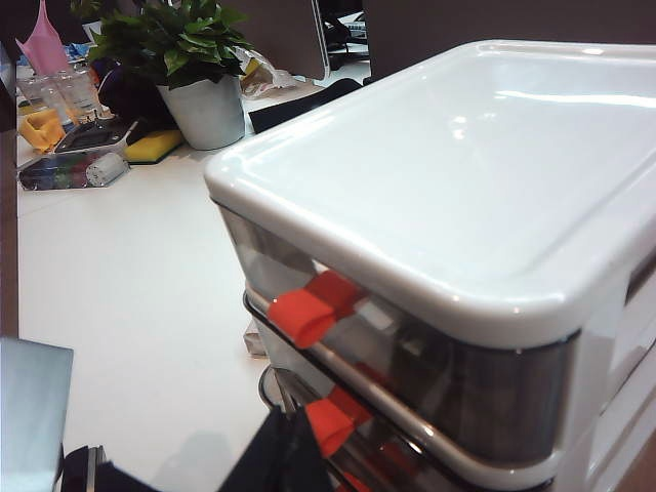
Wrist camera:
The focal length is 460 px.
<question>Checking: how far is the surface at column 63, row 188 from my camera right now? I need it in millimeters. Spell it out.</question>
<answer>eight hundred fifty-seven millimetres</answer>
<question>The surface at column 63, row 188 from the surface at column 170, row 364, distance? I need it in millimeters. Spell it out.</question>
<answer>five hundred eighty-three millimetres</answer>
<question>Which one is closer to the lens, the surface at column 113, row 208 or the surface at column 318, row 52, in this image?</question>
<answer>the surface at column 113, row 208</answer>
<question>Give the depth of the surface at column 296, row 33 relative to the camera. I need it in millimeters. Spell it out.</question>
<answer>one thousand sixty-five millimetres</answer>
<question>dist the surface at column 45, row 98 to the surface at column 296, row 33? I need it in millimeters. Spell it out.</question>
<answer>six hundred forty-two millimetres</answer>
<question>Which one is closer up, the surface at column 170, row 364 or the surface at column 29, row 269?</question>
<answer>the surface at column 170, row 364</answer>
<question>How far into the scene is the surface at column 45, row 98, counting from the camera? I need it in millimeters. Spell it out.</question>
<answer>one thousand one hundred fifty-one millimetres</answer>
